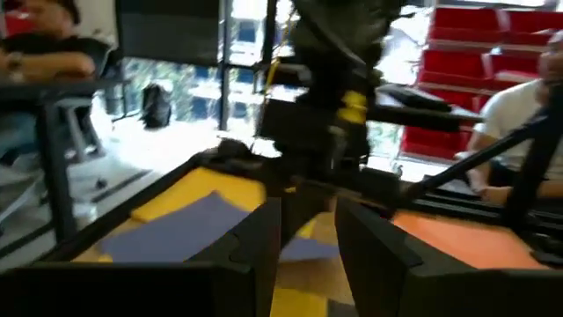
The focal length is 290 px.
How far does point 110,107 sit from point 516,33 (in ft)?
13.515

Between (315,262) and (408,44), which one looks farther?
(408,44)

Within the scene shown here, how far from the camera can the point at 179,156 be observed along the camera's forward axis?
289.9 centimetres

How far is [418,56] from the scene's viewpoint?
238.0 cm

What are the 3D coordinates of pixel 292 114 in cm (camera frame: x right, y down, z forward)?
(0.7, -3.8, 22.6)

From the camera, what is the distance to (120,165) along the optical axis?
251.9cm

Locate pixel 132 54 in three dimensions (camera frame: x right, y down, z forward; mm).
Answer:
(-1813, -1282, 3377)

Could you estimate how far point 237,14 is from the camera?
10.717 feet

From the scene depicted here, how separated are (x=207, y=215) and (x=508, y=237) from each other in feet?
1.913

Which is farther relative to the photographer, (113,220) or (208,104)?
(208,104)

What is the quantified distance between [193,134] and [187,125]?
0.187m

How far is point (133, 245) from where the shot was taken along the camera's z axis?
0.420 meters

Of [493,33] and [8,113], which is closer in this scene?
[8,113]

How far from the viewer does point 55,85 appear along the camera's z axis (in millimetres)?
1110

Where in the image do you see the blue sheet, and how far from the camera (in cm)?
(190, 230), 46.9 cm

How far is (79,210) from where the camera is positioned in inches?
54.50

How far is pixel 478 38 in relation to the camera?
7.032ft

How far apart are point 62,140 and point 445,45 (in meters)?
2.590
